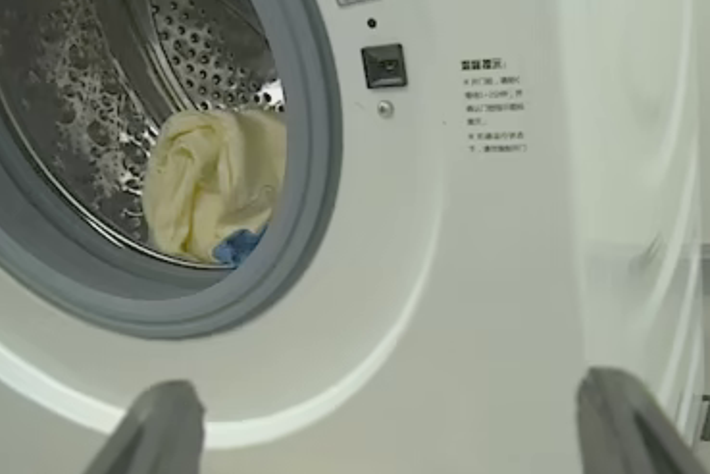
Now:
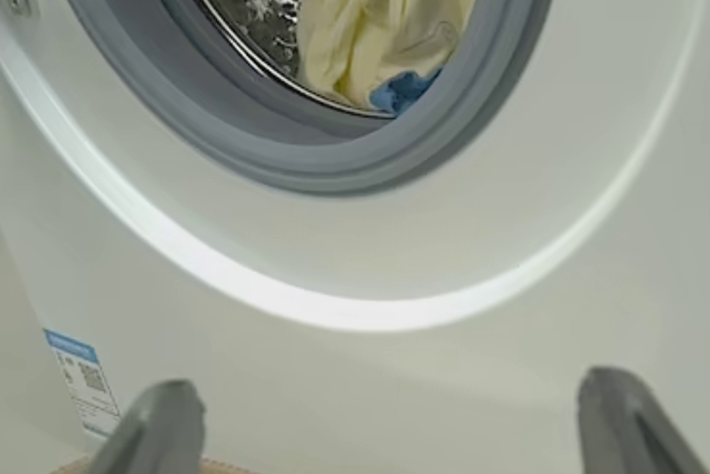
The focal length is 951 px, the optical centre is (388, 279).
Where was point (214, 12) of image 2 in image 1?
[67, 195]
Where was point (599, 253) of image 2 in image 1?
[406, 355]
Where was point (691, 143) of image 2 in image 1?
[455, 264]
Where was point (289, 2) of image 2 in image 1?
[132, 178]
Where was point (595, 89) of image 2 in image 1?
[383, 232]
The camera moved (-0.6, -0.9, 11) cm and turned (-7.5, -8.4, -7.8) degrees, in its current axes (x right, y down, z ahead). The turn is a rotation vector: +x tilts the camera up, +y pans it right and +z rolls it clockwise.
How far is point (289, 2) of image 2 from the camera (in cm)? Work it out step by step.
Match in image 1: (132, 178)
Lens distortion: small
With the camera's turn undone = (132, 178) rotated by (7.5, 8.4, 7.8) degrees = (297, 30)
Disparity in y = 30 - 2 = 28 px
Pixels from centre = 30 - 279 = -249 px
Depth = (focal length * move down - pixels from centre * move ahead) / disparity = (951 * (-0.9) - (-249) * 11) / 28 = (-855.9 - (-2739)) / 28 = 1883.1 / 28 = 67.3 cm
